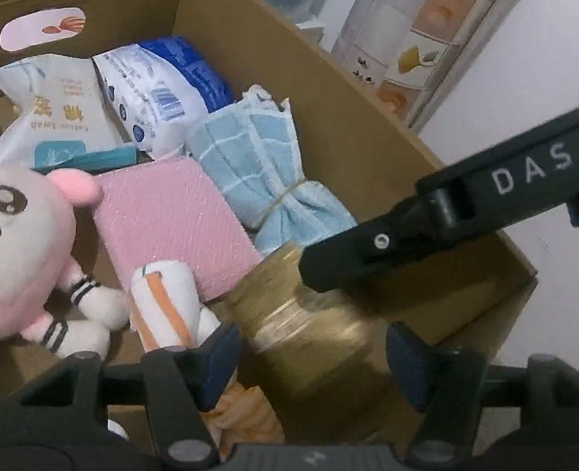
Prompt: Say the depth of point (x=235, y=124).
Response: It's 269 millimetres away.

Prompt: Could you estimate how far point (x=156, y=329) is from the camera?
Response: Point (x=156, y=329) sits about 183 millimetres away.

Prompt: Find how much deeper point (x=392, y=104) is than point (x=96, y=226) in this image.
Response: Point (x=392, y=104) is farther by 422 millimetres.

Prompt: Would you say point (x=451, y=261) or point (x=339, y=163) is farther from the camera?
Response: Point (x=339, y=163) lies farther out.

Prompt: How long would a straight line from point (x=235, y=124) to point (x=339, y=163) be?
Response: Looks like 74 millimetres.

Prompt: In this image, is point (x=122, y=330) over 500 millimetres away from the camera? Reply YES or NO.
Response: NO

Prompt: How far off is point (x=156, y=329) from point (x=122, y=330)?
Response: That's roughly 54 millimetres.

